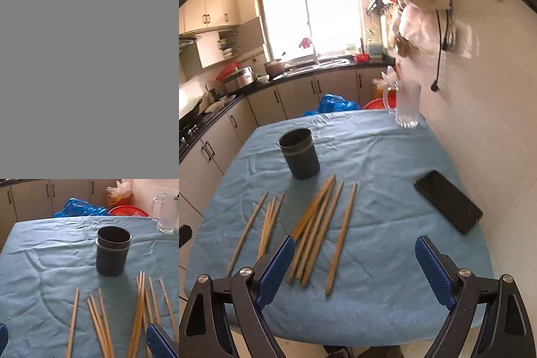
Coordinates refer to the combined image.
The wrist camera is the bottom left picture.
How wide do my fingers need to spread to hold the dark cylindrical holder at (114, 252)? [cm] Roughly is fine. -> 7 cm
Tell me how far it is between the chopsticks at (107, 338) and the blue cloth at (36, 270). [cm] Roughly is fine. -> 25 cm
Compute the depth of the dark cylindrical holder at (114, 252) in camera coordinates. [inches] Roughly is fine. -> 14 in
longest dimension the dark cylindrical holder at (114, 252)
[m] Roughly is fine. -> 0.13 m
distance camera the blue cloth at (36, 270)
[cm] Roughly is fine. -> 42 cm
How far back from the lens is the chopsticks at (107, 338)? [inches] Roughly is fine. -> 11 in
